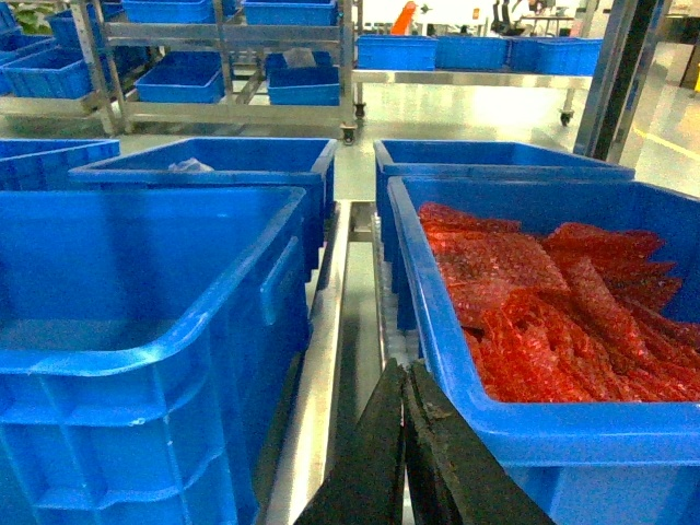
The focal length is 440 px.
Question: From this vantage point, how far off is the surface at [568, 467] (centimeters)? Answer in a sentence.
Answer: The surface at [568, 467] sits 15.6 cm from the camera.

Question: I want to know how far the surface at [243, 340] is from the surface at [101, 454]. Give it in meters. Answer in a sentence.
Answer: From the surface at [243, 340] to the surface at [101, 454] it is 0.092 m.

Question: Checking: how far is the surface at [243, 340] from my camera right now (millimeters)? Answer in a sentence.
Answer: The surface at [243, 340] is at a depth of 258 mm.

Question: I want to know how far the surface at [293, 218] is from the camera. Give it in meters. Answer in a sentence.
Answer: Relative to the camera, the surface at [293, 218] sits at a depth of 0.380 m.

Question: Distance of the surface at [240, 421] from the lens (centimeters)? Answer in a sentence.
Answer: Seen from the camera, the surface at [240, 421] lies at a depth of 25.3 cm.

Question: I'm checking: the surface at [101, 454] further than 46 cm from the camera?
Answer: Nope

